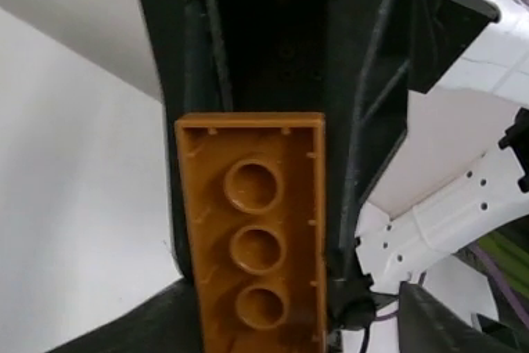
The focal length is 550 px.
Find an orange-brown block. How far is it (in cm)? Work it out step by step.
Location: (252, 166)
Endpoints: (190, 238), (323, 237)
Size in pixels = √((323 - 190)² + (238 - 237)²) = 133 px
Actual size ≈ 3.1 cm
Depth = focal length × actual size / size in pixels = 550 × 3.1 / 133 = 12.8 cm
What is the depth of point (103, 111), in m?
0.635
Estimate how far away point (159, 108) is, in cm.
71.0
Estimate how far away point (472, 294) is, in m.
1.100
